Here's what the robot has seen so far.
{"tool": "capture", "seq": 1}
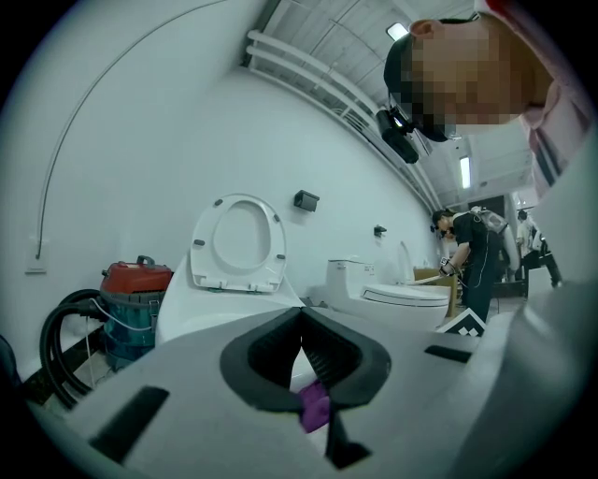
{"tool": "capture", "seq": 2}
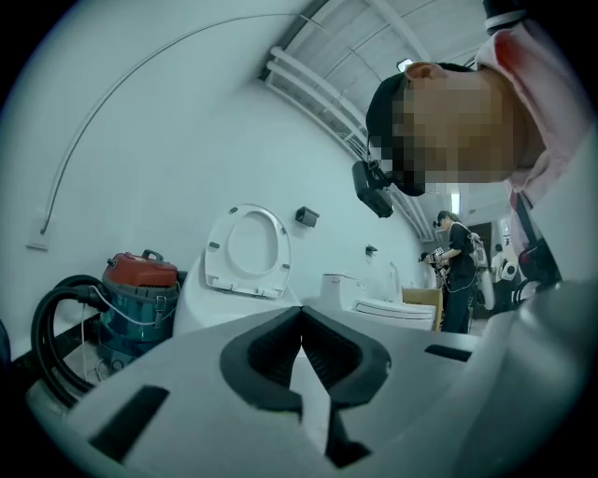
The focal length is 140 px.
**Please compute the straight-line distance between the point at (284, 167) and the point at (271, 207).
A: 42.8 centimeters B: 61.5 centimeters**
A

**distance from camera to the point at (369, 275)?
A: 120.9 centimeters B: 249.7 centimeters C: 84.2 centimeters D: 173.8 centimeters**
D

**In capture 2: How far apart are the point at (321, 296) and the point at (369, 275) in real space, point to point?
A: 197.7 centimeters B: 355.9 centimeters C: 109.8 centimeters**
C

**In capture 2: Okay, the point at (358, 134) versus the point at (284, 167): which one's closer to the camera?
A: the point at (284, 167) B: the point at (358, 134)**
A

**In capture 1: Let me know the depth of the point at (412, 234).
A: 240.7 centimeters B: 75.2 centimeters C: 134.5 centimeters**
A

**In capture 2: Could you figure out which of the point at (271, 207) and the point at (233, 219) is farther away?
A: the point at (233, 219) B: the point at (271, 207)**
B

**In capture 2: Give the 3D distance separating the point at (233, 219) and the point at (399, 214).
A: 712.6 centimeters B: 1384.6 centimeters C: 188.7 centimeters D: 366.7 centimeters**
D

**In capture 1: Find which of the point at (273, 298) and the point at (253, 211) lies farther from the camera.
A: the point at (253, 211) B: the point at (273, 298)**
A

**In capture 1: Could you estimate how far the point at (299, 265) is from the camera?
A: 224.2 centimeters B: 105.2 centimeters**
B

